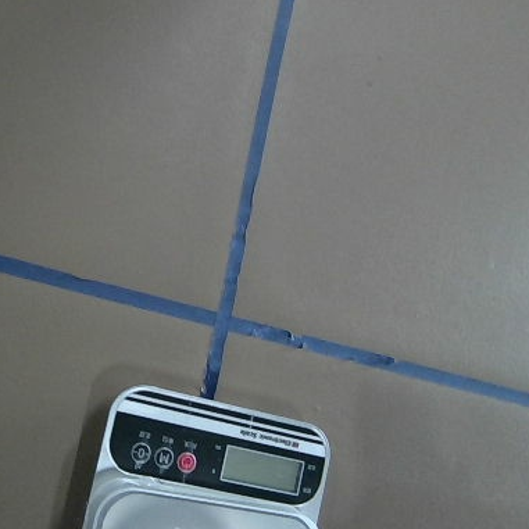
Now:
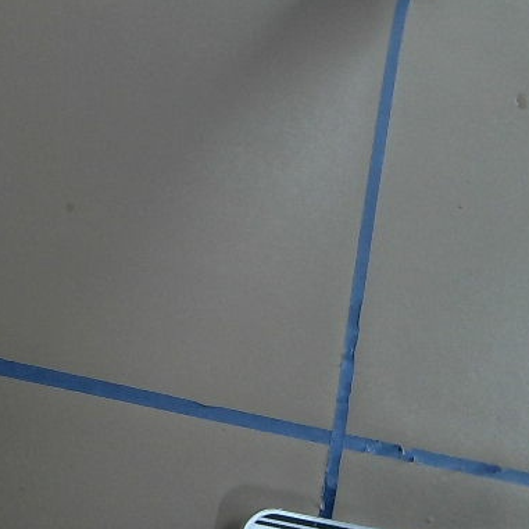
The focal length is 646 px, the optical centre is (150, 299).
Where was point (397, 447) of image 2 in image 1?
[286, 333]
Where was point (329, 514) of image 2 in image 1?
[210, 396]
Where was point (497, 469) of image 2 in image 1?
[391, 361]
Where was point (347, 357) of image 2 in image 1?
[238, 237]
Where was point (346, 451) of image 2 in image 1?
[231, 334]
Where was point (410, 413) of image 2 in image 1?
[302, 298]
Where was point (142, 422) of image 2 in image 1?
[9, 293]
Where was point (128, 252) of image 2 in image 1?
out of view
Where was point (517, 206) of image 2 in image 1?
[430, 90]
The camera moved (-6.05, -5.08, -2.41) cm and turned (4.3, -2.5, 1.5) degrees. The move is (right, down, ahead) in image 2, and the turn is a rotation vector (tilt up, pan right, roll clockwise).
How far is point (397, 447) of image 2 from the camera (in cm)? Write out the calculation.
Same point in image 1: (286, 333)
Lens distortion: small
Without the rotation = (286, 333) rotated by (-4.3, 2.5, -1.5) degrees = (318, 378)
Disparity in x = 318 - 397 = -79 px
Pixels from centre = 318 - 150 = 168 px
Depth = (focal length * move right - pixels from centre * move ahead) / disparity = (646 * (-6.05) - 168 * (-2.41)) / (-79) = (-3908.3 - (-404.88)) / (-79) = -3503.42 / (-79) = 44.3 cm
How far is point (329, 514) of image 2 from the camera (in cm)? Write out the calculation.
Same point in image 1: (210, 396)
Lens distortion: small
Without the rotation = (210, 396) rotated by (-4.3, 2.5, -1.5) degrees = (243, 445)
Disparity in x = 243 - 329 = -86 px
Pixels from centre = 243 - 150 = 93 px
Depth = (focal length * move right - pixels from centre * move ahead) / disparity = (646 * (-6.05) - 93 * (-2.41)) / (-86) = (-3908.3 - (-224.13)) / (-86) = -3684.17 / (-86) = 42.8 cm
